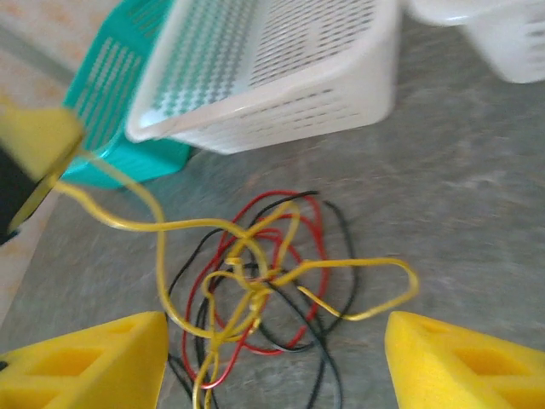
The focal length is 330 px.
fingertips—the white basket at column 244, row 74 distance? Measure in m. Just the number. 0.382
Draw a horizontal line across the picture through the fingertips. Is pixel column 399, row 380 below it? yes
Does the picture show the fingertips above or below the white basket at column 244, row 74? below
